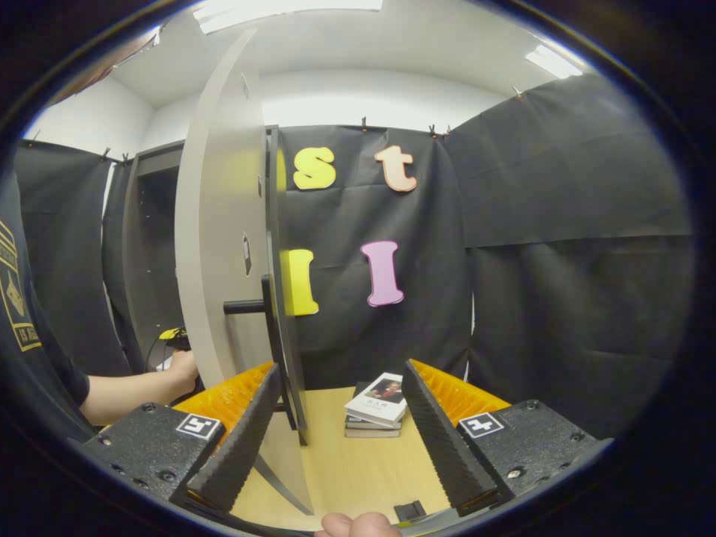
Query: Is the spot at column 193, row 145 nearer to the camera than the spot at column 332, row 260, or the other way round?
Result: spot at column 193, row 145
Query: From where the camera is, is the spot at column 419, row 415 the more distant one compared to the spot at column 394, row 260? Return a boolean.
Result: false
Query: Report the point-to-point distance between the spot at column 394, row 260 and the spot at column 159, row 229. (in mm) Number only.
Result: 863
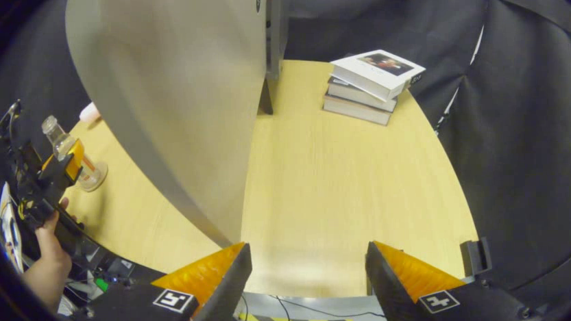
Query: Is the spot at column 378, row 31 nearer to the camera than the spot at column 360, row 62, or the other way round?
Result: spot at column 360, row 62
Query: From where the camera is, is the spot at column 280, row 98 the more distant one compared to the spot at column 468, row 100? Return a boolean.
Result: false
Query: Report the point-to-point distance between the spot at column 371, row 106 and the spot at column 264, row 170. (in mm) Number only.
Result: 257
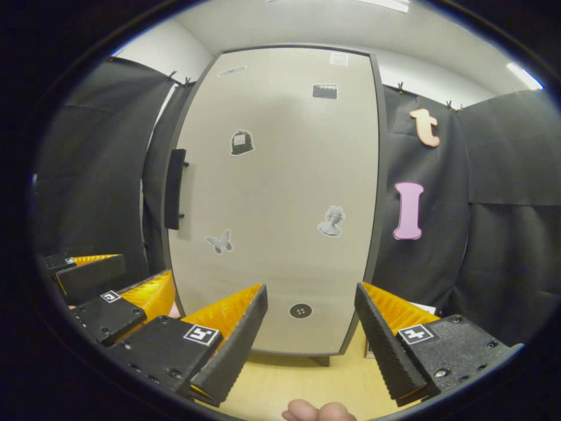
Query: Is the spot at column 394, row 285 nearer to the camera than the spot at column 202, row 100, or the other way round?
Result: spot at column 202, row 100
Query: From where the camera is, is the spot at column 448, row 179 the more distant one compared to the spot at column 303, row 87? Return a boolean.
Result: true
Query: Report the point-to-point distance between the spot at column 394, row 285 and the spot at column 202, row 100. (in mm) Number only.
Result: 915
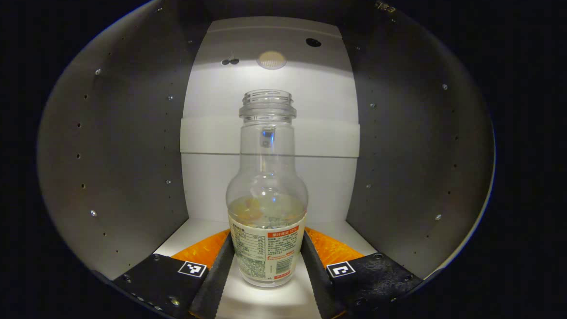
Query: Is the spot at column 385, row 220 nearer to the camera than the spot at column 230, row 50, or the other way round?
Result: spot at column 385, row 220
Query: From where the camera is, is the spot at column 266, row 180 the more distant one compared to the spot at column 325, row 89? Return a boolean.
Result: false
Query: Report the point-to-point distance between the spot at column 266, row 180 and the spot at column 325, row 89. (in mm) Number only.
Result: 258
